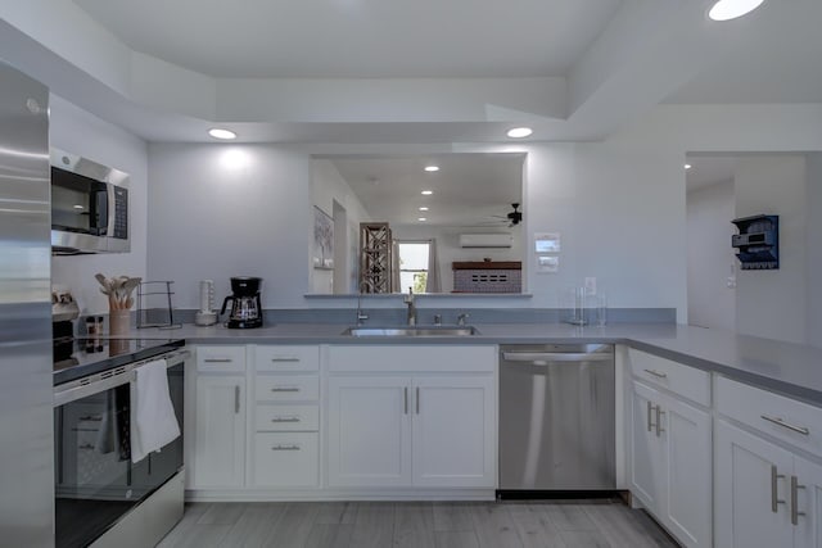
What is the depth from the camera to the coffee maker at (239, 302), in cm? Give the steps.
Edges: (240, 276), (240, 328)
Actual span across the view ≈ 31.8 cm
Span in pixels = 328 - 276 = 52 px
Focal length ≈ 400 px
Distance from the camera = focal length * actual span / span in pixels = 400 * 31.8 / 52 = 244.6 cm
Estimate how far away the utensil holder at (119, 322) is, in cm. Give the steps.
Edges: (119, 309), (119, 336)
Actual span across the view ≈ 14.1 cm
Span in pixels = 336 - 309 = 27 px
Distance from the camera = focal length * actual span / span in pixels = 400 * 14.1 / 27 = 208.9 cm
